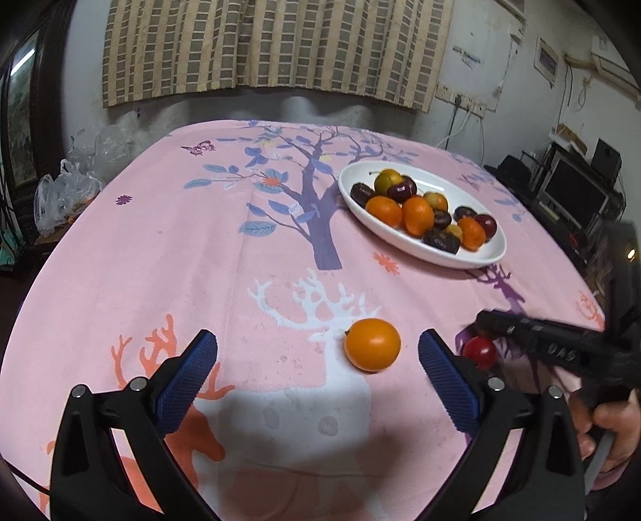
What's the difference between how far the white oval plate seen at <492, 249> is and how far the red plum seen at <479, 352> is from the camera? 4.8 inches farther.
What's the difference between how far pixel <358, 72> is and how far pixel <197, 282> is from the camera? 22.5 inches farther.
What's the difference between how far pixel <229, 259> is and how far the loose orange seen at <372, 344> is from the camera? 2.7 inches farther.
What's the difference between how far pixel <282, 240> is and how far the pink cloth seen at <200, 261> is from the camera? 1.7 inches farther.
